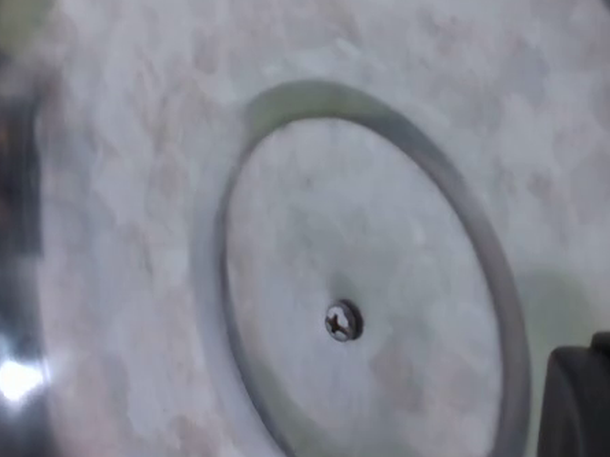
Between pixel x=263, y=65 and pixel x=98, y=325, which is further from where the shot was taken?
Looks like pixel x=98, y=325.
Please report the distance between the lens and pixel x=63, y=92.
Depth: 23.0 centimetres.
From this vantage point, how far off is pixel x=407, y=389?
It's 19.5 centimetres away.
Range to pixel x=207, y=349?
Around 24.3 centimetres.
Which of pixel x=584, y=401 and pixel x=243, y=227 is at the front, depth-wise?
Going with pixel x=584, y=401.
